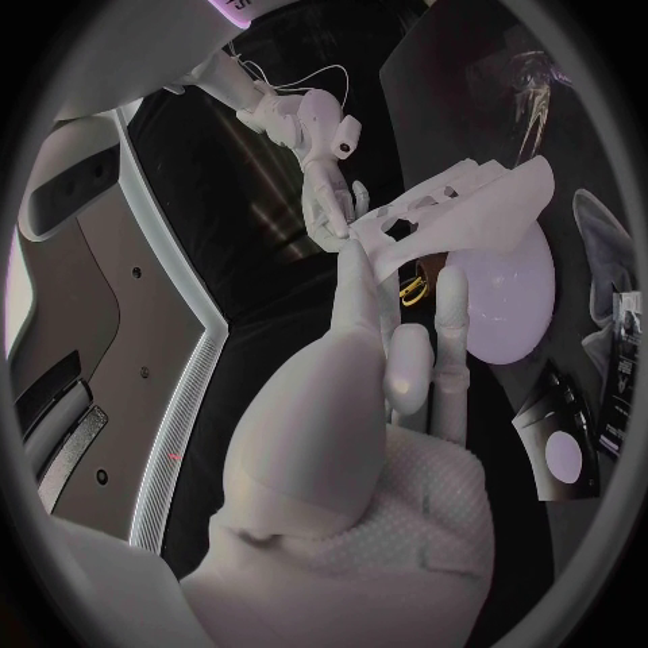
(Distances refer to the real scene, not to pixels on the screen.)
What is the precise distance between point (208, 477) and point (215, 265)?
1.23 meters

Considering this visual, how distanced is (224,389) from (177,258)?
3.016 feet

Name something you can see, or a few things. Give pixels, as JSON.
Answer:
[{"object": "mask", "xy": [458, 208]}, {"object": "balloon", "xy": [510, 299]}]

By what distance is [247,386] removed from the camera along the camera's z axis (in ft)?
3.61

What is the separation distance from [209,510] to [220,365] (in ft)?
3.00

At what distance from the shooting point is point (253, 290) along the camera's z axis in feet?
4.83

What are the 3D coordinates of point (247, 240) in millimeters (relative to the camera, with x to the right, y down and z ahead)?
(-577, -504, 1206)

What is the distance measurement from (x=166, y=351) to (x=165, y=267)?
0.50 m

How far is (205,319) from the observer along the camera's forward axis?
53.51 inches

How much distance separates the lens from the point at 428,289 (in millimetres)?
412

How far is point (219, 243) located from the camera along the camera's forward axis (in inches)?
46.74

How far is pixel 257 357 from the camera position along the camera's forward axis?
1226 millimetres

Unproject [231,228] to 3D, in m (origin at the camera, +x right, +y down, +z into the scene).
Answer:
(-0.684, -0.566, 1.138)

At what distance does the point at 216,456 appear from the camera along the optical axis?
882mm

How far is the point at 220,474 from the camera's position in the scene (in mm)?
809
